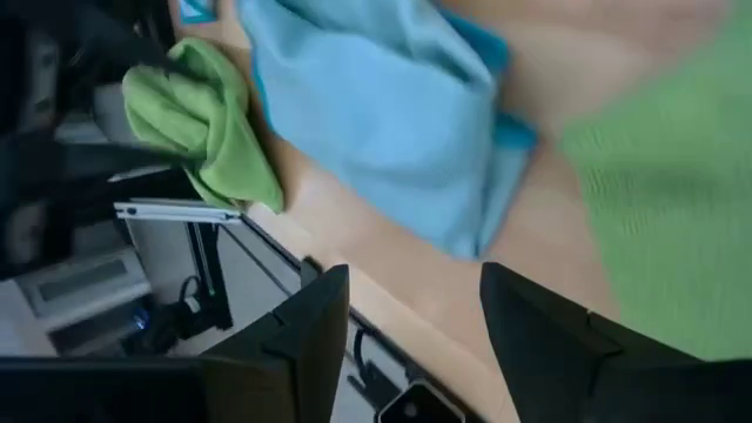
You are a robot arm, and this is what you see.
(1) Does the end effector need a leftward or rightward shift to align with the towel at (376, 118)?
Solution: left
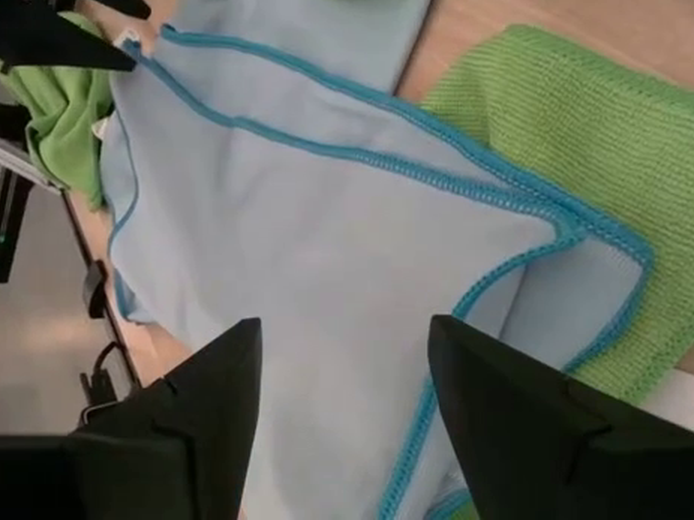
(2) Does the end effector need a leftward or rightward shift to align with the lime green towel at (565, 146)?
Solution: right
